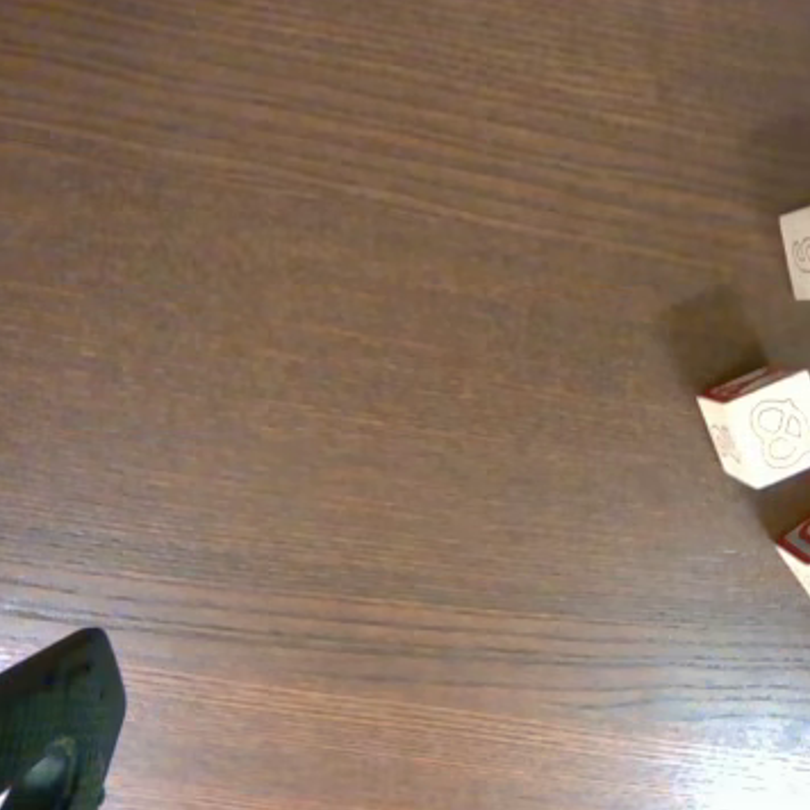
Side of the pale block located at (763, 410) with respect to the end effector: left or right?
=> Right
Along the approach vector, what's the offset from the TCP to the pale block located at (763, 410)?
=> 14.1cm
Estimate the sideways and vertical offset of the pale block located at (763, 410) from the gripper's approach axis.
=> Right: 8.8cm / down: 3.3cm
